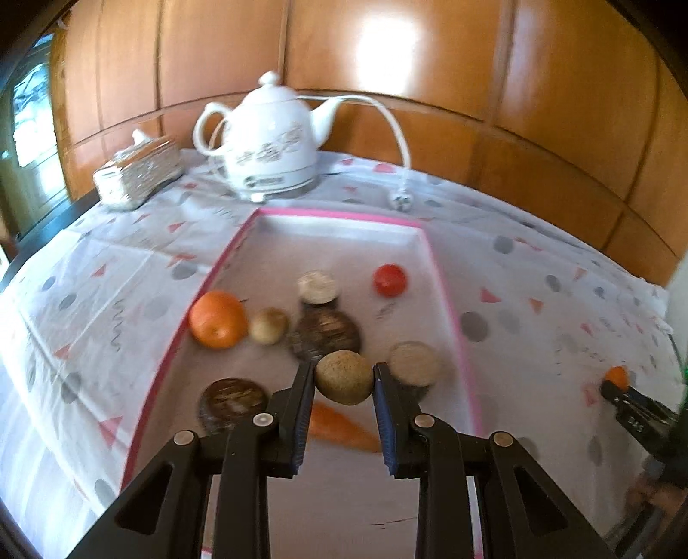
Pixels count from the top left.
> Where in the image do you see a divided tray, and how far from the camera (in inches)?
The camera can't see the divided tray from here.
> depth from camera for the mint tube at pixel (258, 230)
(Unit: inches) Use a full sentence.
There isn't a mint tube in this view.
> At which pixel can you see a round tan fruit, and how far away, in inches?
(345, 377), 4.2 in
> Find the real distance, not the image one, between the surface at (293, 393) and the surface at (141, 209). (Unit: inches) Use a full sentence.
The straight-line distance between the surface at (293, 393) and the surface at (141, 209) is 18.2 in.
